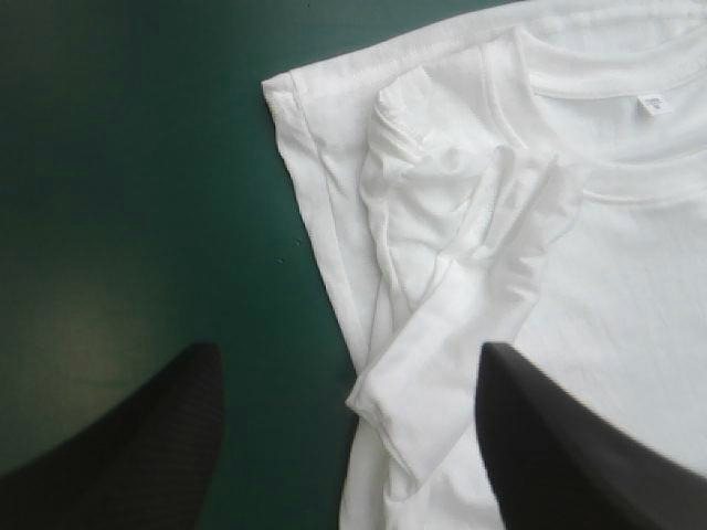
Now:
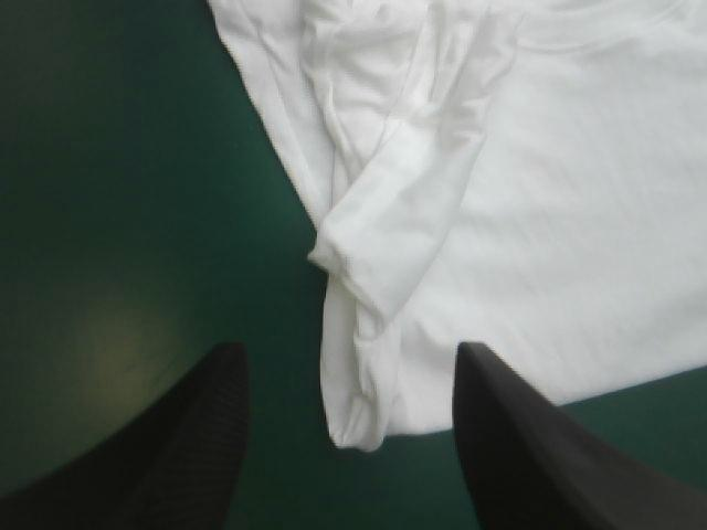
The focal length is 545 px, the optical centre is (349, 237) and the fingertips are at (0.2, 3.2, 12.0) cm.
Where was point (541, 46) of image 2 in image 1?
[600, 196]
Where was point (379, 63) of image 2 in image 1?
[439, 202]
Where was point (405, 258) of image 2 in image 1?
[446, 421]
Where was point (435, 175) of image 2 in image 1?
[484, 328]
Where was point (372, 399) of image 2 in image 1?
out of view
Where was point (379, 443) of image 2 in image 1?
out of view
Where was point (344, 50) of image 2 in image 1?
[407, 187]
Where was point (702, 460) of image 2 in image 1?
out of view
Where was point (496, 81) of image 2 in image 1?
[556, 236]
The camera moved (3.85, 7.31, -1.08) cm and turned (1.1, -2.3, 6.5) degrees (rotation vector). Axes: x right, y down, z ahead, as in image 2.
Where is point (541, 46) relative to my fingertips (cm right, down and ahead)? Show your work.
Match in image 1: (600, 196)
Lens distortion: small
Corrected for the turn = (600, 196) rotated by (-1.1, 2.3, -6.5) degrees = (621, 176)
Disparity in y = 176 - 46 = 130 px
Pixels from centre = 176 - 237 = -61 px
Depth = (focal length * move down - pixels from centre * move ahead) / disparity = (545 * 7.31 - (-61) * (-1.08)) / 130 = (3983.95 - 65.88) / 130 = 3918.07 / 130 = 30.1 cm
Right of the camera = (x - centre x) * depth / focal length = (541 - 349) * 30.1 / 545 = 10.6 cm
Down from the camera = (y - centre y) * depth / focal length = (46 - 237) * 30.1 / 545 = -10.5 cm
Offset = (right, down, depth) - fingertips = (10.6, -10.5, 30.1) - (0.2, 3.2, 12.0) = (10.4, -13.7, 18.1) cm
Between the fingers? no
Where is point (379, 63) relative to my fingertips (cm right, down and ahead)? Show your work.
Match in image 1: (439, 202)
Lens distortion: small
Corrected for the turn = (439, 202) rotated by (-1.1, 2.3, -6.5) degrees = (457, 201)
Disparity in y = 201 - 63 = 138 px
Pixels from centre = 201 - 237 = -36 px
Depth = (focal length * move down - pixels from centre * move ahead) / disparity = (545 * 7.31 - (-36) * (-1.08)) / 138 = (3983.95 - 38.88) / 138 = 3945.07 / 138 = 28.6 cm
Right of the camera = (x - centre x) * depth / focal length = (379 - 349) * 28.6 / 545 = 1.6 cm
Down from the camera = (y - centre y) * depth / focal length = (63 - 237) * 28.6 / 545 = -9.1 cm
Offset = (right, down, depth) - fingertips = (1.6, -9.1, 28.6) - (0.2, 3.2, 12.0) = (1.4, -12.3, 16.6) cm
Between the fingers? no
